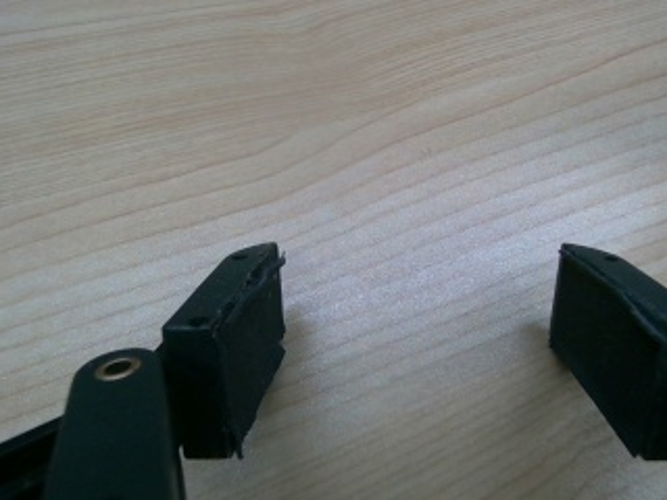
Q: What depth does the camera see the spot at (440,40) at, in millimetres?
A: That's 158 millimetres.
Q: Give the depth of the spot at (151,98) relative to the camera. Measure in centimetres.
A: The camera is 15.2 centimetres from the spot at (151,98).
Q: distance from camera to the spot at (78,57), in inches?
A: I'd say 6.5 inches.
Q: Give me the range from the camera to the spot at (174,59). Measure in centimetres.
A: It's roughly 16.2 centimetres from the lens.
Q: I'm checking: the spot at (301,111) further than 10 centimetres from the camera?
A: yep
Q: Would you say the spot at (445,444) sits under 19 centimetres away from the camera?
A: yep
